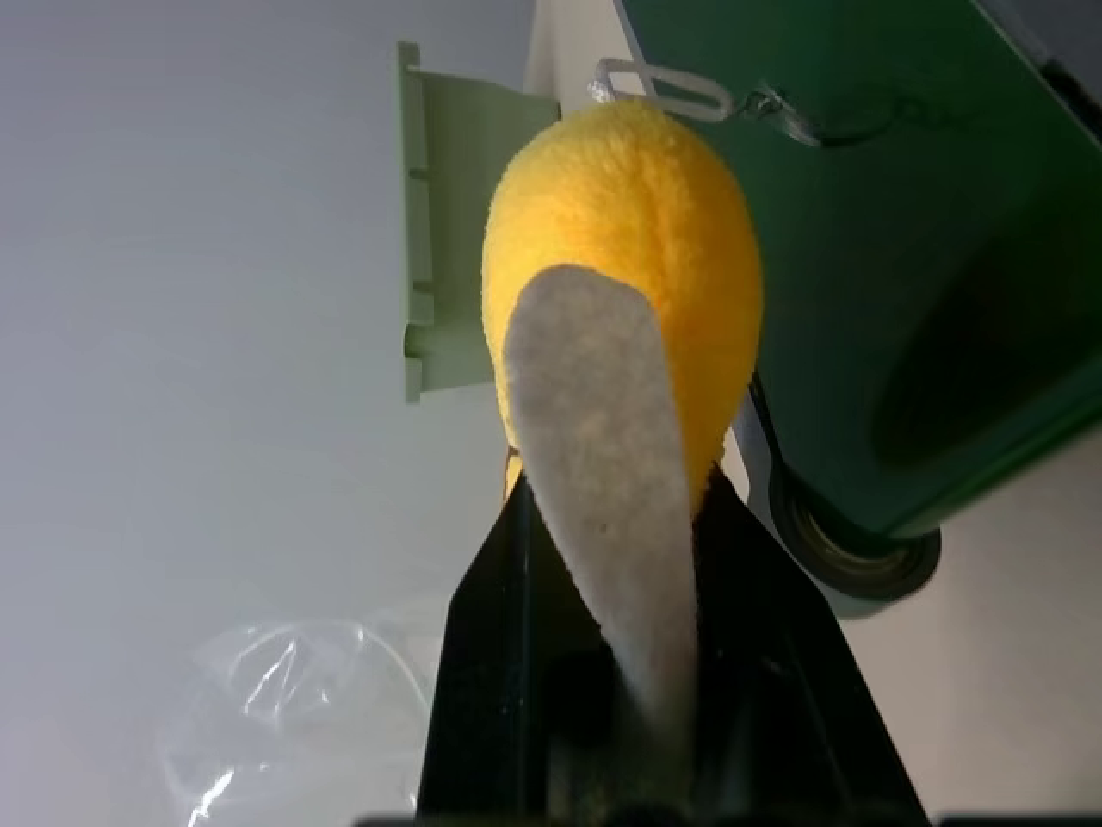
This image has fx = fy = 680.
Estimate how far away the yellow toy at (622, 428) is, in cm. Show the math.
Physical span: about 6.0 cm
Endpoints: (622, 102), (622, 674)
Span in pixels = 674 - 102 = 572 px
Distance from the camera = focal length * physical span / span in pixels = 680 * 6.0 / 572 = 7.1 cm
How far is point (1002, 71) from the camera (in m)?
0.088
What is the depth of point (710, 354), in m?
0.067
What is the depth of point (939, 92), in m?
0.098
